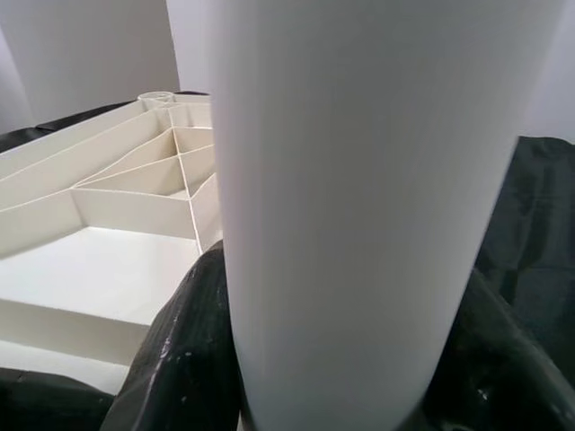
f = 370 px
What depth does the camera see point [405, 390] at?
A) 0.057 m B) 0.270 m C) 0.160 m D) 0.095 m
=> A
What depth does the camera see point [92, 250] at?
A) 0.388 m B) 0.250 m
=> B
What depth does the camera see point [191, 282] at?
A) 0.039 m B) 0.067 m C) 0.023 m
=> B
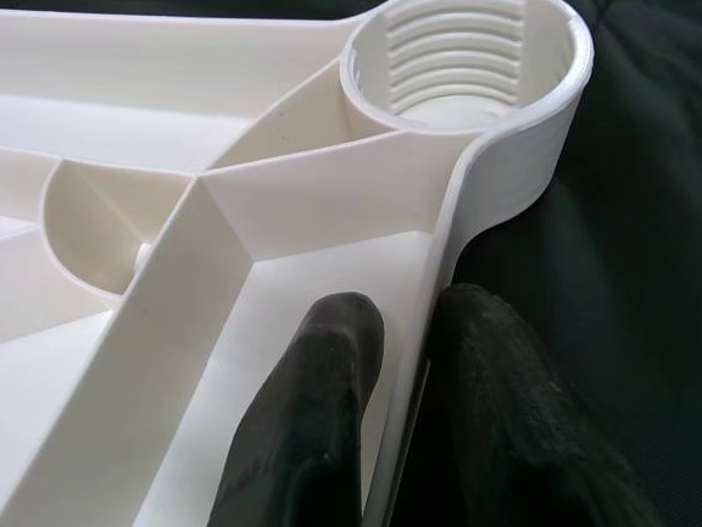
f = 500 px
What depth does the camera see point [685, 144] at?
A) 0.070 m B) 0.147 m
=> B
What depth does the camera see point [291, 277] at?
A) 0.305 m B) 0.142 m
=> B
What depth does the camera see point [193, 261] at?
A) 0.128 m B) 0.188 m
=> A
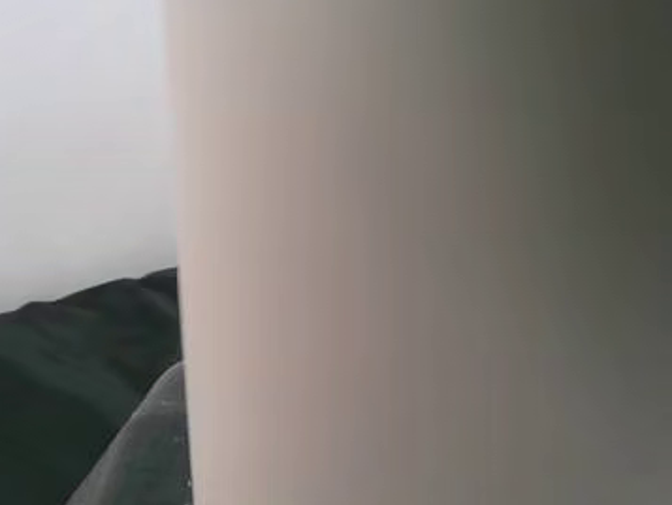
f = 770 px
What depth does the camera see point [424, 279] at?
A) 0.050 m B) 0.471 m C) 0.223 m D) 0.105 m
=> A
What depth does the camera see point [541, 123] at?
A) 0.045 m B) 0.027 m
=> A
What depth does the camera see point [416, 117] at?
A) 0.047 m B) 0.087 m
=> A
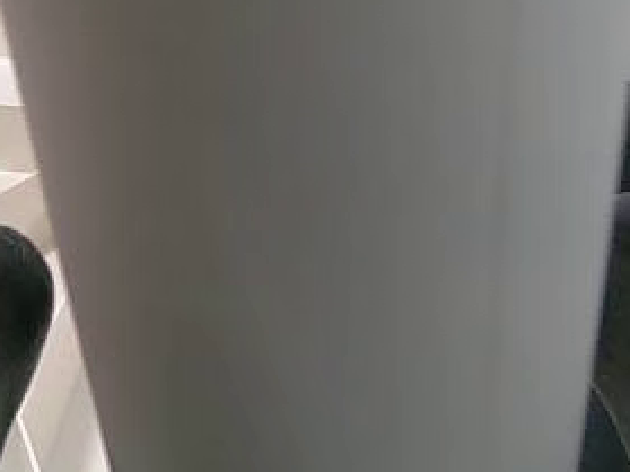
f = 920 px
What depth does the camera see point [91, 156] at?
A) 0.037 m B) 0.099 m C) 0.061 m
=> C
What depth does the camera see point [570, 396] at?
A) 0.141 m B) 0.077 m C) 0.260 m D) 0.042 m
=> B
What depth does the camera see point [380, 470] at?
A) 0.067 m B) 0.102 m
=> A
